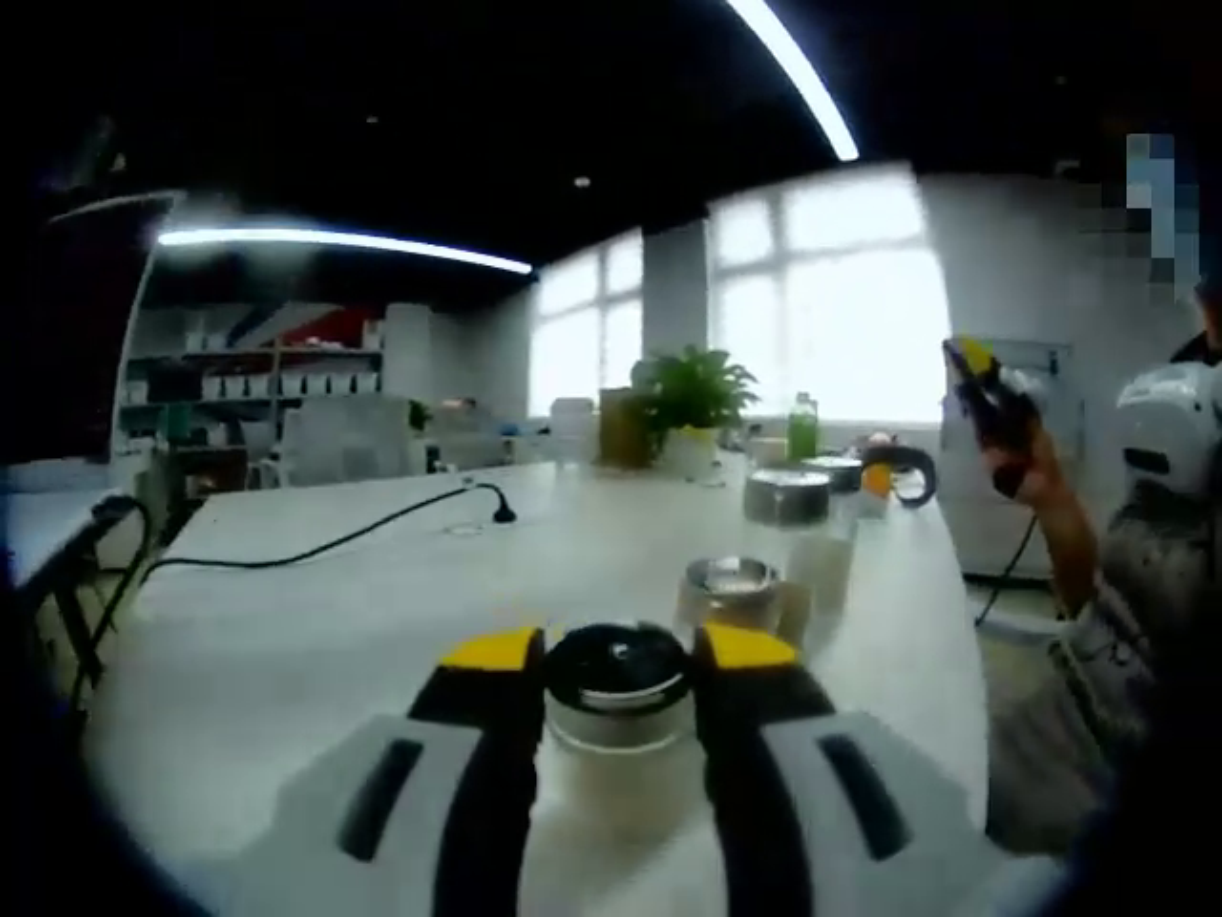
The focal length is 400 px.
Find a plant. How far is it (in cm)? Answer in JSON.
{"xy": [697, 390], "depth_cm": 105.2}
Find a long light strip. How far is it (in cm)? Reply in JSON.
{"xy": [388, 243], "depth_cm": 280.8}
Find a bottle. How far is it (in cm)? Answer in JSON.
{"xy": [804, 419], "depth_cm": 71.8}
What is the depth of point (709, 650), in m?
0.10
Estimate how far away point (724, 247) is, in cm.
272.8
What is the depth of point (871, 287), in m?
2.02
